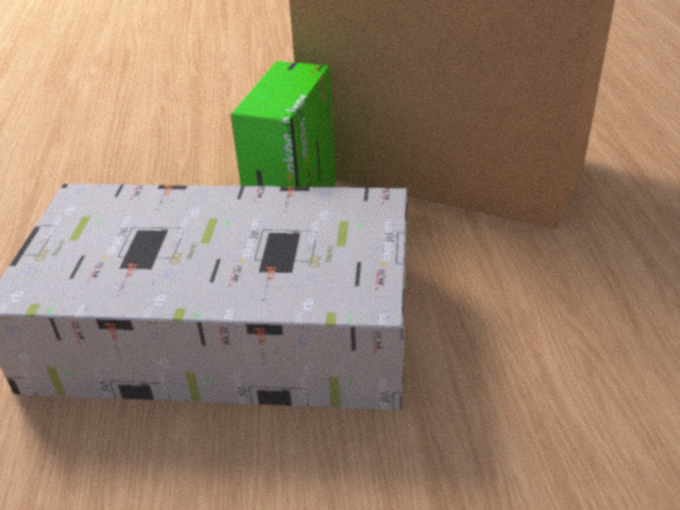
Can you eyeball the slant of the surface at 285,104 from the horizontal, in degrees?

~0 degrees

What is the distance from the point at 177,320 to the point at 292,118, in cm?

~14.2 cm

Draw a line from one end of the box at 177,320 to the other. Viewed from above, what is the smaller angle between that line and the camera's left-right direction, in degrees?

~5 degrees

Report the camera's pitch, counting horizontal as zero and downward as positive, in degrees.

~39 degrees

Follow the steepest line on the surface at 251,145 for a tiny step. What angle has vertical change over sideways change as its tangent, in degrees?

~90 degrees

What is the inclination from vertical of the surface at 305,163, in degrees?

~0 degrees

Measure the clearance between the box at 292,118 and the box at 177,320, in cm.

~1.7 cm

